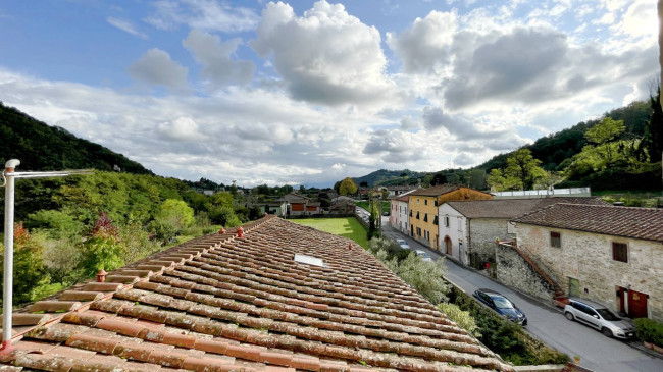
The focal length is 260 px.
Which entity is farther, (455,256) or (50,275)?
(455,256)

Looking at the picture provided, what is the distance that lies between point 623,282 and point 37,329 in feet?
73.6

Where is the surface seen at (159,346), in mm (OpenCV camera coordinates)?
(-1764, 1643, 2703)

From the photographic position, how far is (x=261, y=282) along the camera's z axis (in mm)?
4938

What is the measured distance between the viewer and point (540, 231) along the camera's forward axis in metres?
19.1

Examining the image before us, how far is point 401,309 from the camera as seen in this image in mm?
5375

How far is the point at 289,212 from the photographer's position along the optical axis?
2613 inches

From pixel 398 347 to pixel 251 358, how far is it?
212cm

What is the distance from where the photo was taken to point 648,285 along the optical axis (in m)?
13.3

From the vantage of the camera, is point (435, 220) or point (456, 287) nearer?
point (456, 287)

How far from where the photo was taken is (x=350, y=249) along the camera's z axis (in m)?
10.8

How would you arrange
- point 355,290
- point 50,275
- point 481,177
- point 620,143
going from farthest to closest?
1. point 481,177
2. point 620,143
3. point 50,275
4. point 355,290

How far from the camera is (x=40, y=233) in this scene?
73.0 ft

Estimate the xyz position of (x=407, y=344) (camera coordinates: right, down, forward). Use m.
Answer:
(1.14, 2.38, 3.94)

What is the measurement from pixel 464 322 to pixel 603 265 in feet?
35.4

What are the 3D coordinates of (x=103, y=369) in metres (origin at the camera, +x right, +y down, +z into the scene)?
(-1.87, 1.51, 2.16)

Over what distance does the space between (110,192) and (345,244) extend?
3730 cm

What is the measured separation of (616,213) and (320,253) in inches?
782

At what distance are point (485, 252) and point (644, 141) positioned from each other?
36.1 metres

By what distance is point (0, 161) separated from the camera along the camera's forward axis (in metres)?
31.9

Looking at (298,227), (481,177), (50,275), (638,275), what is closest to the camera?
(298,227)

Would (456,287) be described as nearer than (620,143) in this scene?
Yes

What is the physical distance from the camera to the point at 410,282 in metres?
15.4
